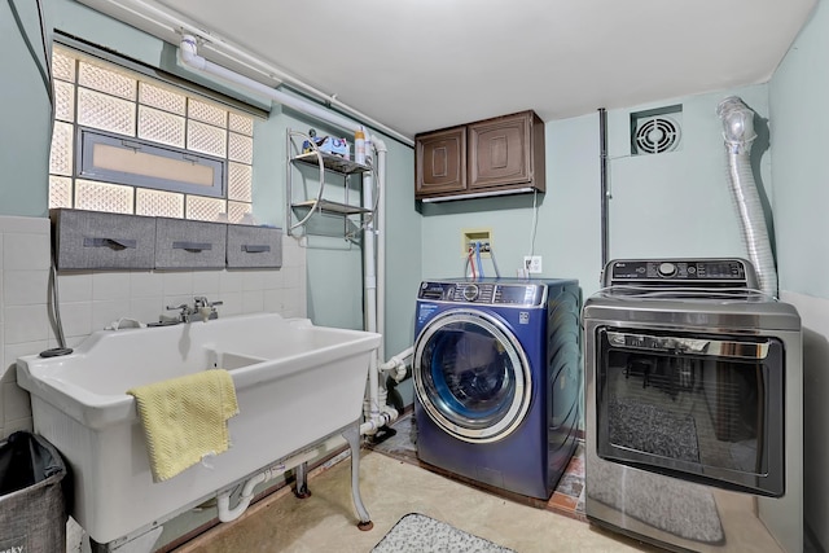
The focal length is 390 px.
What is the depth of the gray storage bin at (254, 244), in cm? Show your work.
Opposite edges: (226, 246), (282, 246)
True span ~ 27.6 cm
Span in pixels = 282 - 226 = 56 px
Distance = focal length * true span / span in pixels = 390 * 27.6 / 56 = 192.2 cm
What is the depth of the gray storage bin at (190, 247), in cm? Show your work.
Opposite edges: (154, 244), (226, 244)
True span ~ 30.1 cm
Span in pixels = 226 - 154 = 72 px
Distance = focal length * true span / span in pixels = 390 * 30.1 / 72 = 163.0 cm
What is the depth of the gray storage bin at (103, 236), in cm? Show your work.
Opposite edges: (53, 240), (155, 240)
True span ~ 36.2 cm
Span in pixels = 155 - 53 = 102 px
Distance = focal length * true span / span in pixels = 390 * 36.2 / 102 = 138.4 cm
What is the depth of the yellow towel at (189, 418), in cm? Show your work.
Opposite edges: (143, 433), (238, 405)
True span ~ 25.8 cm
Span in pixels = sqrt((238 - 143)**2 + (433 - 405)**2) = 99 px
Distance = focal length * true span / span in pixels = 390 * 25.8 / 99 = 101.6 cm
